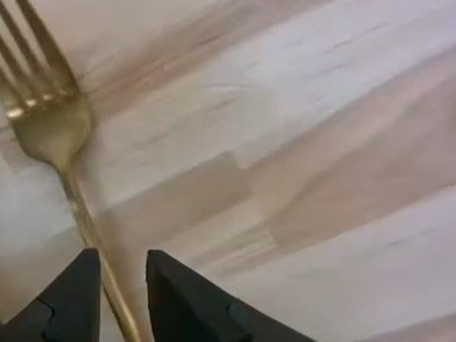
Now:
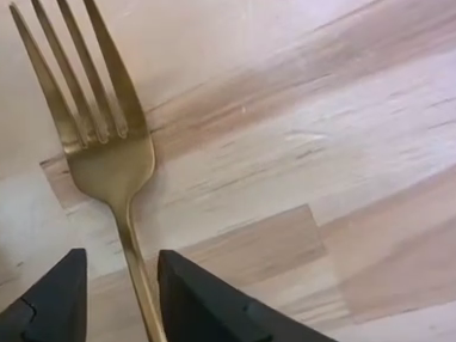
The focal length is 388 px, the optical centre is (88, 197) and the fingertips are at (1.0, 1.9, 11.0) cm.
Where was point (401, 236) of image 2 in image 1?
[311, 172]
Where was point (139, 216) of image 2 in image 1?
[82, 175]
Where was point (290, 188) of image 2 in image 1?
[214, 136]
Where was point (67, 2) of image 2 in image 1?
out of view
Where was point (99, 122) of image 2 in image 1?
[37, 91]
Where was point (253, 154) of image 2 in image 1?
[178, 108]
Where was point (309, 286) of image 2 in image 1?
[239, 225]
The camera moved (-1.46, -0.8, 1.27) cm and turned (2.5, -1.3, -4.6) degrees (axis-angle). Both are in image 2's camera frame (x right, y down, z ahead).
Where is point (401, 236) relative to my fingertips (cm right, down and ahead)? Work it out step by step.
Match in image 1: (311, 172)
Lens distortion: small
Without the rotation = (311, 172) rotated by (-2.5, 1.3, 4.6) degrees = (323, 207)
Shift in x = 323 - 401 = -78 px
Pixels from centre = 323 - 88 = 235 px
Depth = (focal length * move right - pixels from centre * move ahead) / shift = (388 * (-1.46) - 235 * 1.27) / (-78) = (-566.48 - 298.45) / (-78) = -864.93 / (-78) = 11.1 cm
Right of the camera = (x - centre x) * depth / focal length = (401 - 88) * 11.1 / 388 = 9.0 cm
Down from the camera = (y - centre y) * depth / focal length = (236 - 197) * 11.1 / 388 = 1.1 cm
From the fingertips = (right, down, depth) - fingertips = (9.0, 1.1, 11.1) - (1.0, 1.9, 11.0) = (8.0, -0.8, 0.1) cm
Is that point where the fingertips would close? no
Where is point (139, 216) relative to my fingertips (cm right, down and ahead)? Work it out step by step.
Match in image 1: (82, 175)
Lens distortion: small
Without the rotation = (82, 175) rotated by (-2.5, 1.3, 4.6) degrees = (92, 192)
Shift in x = 92 - 139 = -47 px
Pixels from centre = 92 - 88 = 4 px
Depth = (focal length * move right - pixels from centre * move ahead) / shift = (388 * (-1.46) - 4 * 1.27) / (-47) = (-566.48 - 5.08) / (-47) = -571.56 / (-47) = 12.2 cm
Right of the camera = (x - centre x) * depth / focal length = (139 - 88) * 12.2 / 388 = 1.6 cm
Down from the camera = (y - centre y) * depth / focal length = (216 - 197) * 12.2 / 388 = 0.6 cm
From the fingertips = (right, down, depth) - fingertips = (1.6, 0.6, 12.2) - (1.0, 1.9, 11.0) = (0.6, -1.3, 1.2) cm
Is that point where the fingertips would close? no
